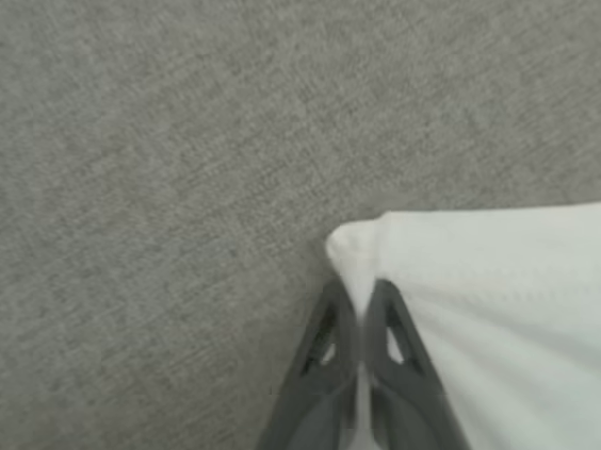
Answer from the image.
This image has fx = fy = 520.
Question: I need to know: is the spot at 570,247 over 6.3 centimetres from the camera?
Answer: yes

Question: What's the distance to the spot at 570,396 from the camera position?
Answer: 9.0 centimetres

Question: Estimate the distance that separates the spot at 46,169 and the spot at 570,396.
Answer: 10.9 centimetres

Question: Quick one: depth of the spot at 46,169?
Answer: 10.8 centimetres

